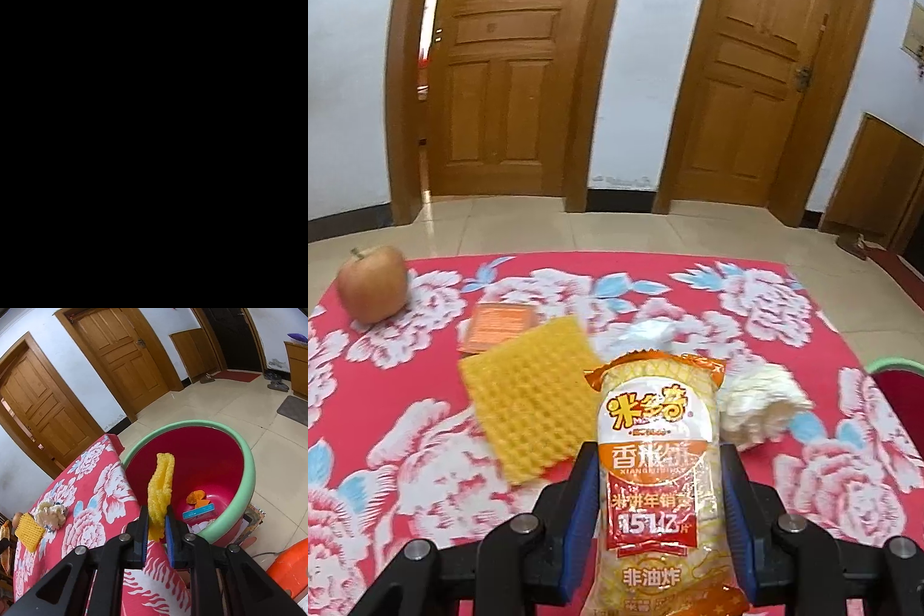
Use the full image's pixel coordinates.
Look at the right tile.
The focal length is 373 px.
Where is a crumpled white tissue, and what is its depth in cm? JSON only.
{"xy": [760, 403], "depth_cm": 20.0}
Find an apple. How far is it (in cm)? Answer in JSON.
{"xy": [372, 283], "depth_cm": 22.4}
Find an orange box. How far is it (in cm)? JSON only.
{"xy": [499, 327], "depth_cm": 21.9}
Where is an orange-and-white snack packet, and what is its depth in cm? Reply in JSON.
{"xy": [658, 484], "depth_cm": 10.1}
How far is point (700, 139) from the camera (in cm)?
182.7
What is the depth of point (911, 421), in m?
0.42
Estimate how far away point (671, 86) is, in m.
1.37
